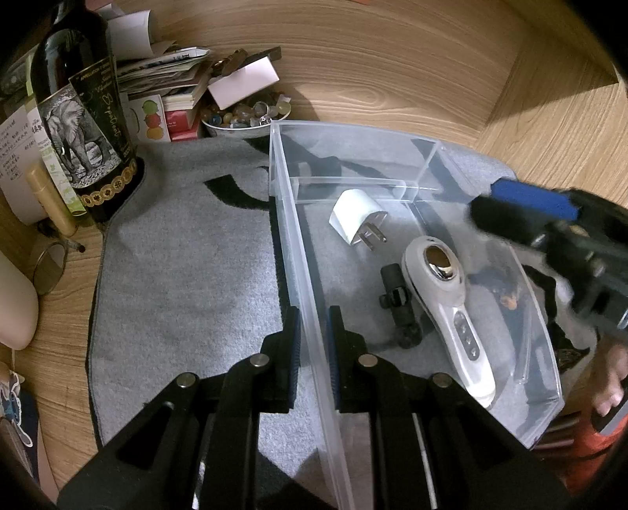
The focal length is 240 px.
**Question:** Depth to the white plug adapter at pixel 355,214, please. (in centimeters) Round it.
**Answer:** 18 cm

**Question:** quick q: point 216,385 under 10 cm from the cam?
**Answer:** Yes

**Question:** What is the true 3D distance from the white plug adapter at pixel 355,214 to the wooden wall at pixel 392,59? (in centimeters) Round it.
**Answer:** 28 cm

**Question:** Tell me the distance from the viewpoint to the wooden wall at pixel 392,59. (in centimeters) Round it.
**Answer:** 25 cm

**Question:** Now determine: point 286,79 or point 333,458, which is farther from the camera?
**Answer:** Point 286,79

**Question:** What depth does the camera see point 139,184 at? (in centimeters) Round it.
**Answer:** 16 cm

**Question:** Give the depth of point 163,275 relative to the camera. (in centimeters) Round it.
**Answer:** 16 cm

